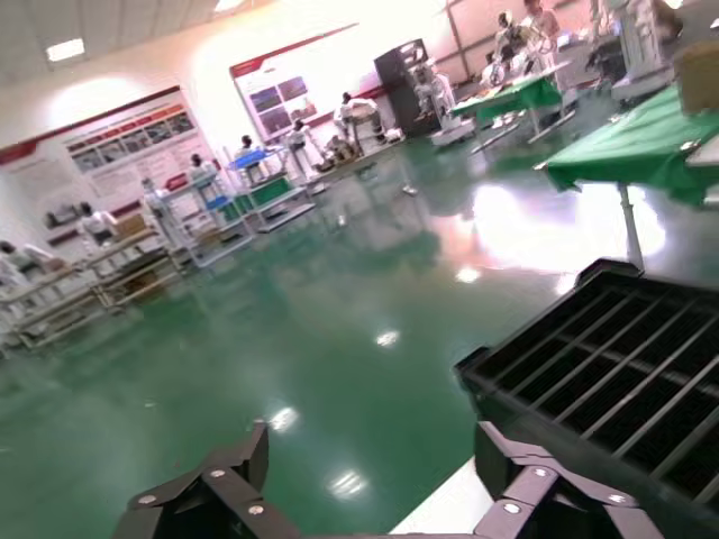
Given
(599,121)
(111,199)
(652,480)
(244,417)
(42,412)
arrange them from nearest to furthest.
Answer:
(652,480) < (244,417) < (42,412) < (599,121) < (111,199)

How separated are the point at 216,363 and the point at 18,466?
150.1 cm

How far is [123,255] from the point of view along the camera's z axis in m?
5.754

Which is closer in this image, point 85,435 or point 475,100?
point 85,435

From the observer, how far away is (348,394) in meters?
2.300

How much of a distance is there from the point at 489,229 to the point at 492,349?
292.6 centimetres

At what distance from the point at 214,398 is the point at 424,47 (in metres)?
6.543

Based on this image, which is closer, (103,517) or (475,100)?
(103,517)

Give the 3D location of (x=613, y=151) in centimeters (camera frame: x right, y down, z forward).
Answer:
(97.7, -44.2, 165.8)

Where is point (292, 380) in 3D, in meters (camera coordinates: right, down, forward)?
(-0.382, 0.675, 2.639)

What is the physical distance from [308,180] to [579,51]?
13.160ft

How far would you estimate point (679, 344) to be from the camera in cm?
57.4

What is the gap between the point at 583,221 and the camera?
9.652 ft

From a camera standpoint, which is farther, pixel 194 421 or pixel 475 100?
pixel 475 100

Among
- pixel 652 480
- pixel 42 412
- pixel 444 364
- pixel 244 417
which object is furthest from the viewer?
pixel 42 412

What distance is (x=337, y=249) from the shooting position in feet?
14.687

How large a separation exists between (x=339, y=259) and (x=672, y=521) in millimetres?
3827

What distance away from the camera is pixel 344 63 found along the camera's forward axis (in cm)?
717.7

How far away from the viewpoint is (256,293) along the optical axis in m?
4.249

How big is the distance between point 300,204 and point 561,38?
416.0 centimetres

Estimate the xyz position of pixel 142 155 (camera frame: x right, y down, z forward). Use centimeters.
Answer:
(-318.9, -166.5, 651.6)

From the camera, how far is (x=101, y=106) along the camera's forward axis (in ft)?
20.691

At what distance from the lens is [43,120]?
609.0cm
